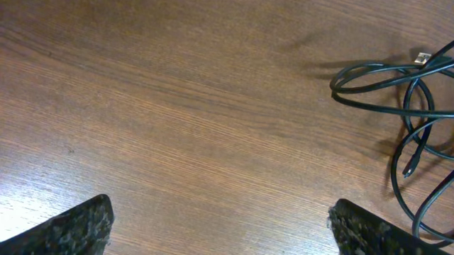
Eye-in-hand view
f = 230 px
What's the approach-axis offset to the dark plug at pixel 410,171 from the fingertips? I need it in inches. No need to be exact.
6 inches.

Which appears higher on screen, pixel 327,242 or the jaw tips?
The jaw tips.

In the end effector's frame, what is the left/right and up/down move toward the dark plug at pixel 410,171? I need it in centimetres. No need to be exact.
23 centimetres to the right, then 10 centimetres down.

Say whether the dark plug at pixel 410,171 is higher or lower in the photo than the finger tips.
Higher.

